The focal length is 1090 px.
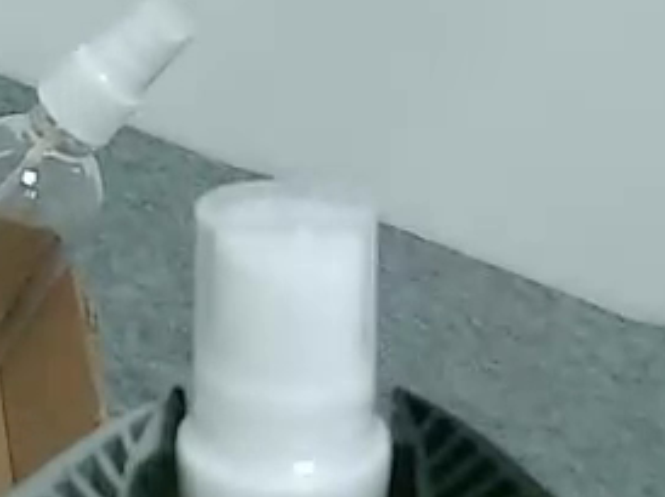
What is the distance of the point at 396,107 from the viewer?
660mm

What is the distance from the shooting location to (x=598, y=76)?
67.7 centimetres

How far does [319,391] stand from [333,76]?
0.53 m

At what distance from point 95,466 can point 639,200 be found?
27.05 inches

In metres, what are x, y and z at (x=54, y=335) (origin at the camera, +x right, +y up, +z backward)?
(-0.094, -0.030, -0.374)

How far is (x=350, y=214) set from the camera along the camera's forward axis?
11.7 centimetres

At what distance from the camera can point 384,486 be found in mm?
122

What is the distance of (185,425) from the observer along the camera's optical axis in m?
0.12

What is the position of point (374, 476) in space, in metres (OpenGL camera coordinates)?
(0.005, -0.025, -0.120)

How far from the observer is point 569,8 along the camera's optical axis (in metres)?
0.64

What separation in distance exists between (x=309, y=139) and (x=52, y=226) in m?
0.31

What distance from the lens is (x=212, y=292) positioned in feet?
0.38

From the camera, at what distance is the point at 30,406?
1.231 ft

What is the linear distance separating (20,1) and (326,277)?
474 millimetres

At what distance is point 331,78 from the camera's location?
631mm

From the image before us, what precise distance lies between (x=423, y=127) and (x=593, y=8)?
0.12m

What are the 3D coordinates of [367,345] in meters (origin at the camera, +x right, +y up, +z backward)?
(0.004, -0.011, -0.120)
